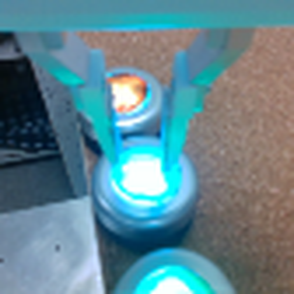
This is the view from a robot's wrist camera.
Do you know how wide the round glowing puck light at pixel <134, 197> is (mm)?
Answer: 63 mm
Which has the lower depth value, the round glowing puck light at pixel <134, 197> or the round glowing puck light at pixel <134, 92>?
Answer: the round glowing puck light at pixel <134, 197>
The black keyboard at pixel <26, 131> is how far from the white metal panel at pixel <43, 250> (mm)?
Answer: 1311 mm
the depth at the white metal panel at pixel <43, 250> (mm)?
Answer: 713 mm
